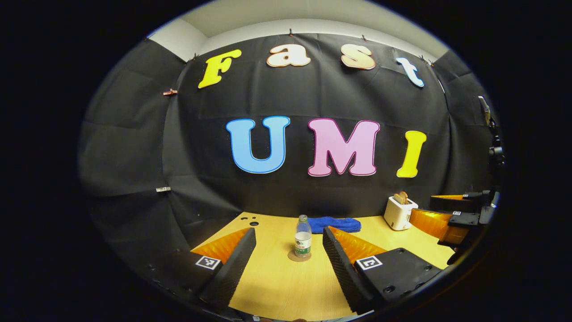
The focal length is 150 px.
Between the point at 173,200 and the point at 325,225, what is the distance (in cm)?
93.9

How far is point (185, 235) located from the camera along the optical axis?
663mm

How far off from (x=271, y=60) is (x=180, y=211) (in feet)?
3.85

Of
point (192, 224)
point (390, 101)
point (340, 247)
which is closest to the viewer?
point (340, 247)

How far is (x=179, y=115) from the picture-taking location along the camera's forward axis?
0.73 metres

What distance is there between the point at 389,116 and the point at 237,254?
32.64 inches

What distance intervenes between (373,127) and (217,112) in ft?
2.78

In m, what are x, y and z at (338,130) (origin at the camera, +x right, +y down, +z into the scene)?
(0.232, -0.180, 0.638)

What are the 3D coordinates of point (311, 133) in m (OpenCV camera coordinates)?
(0.103, -0.162, 0.671)

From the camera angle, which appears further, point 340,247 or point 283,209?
point 283,209

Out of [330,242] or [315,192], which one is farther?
[315,192]

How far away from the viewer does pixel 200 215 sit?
31.10 inches

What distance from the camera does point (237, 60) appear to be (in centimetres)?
62.2

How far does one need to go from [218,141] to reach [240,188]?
0.33 metres

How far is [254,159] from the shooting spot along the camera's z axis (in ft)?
2.38

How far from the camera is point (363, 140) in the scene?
628 millimetres

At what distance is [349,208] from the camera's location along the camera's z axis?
74.0cm

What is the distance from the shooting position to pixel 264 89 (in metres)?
0.66

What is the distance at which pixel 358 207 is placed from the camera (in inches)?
28.90

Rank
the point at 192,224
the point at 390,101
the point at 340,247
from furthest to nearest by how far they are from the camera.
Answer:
the point at 192,224 > the point at 390,101 > the point at 340,247

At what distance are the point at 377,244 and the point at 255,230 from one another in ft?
2.12

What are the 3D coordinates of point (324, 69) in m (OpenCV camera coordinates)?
(0.180, -0.553, 0.583)

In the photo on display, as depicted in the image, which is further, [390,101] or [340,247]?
[390,101]
